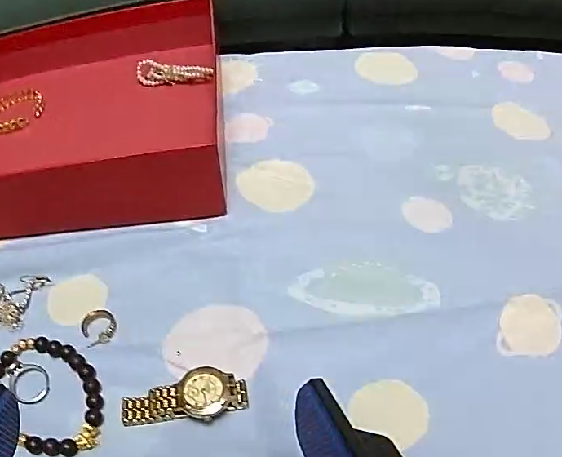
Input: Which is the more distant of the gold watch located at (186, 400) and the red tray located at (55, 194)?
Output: The red tray.
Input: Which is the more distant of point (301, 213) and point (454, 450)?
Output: Point (301, 213).
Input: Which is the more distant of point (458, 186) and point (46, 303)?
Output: Point (458, 186).
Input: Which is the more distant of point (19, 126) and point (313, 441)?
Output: Point (19, 126).
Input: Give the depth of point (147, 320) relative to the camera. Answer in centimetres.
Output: 23.5 centimetres.
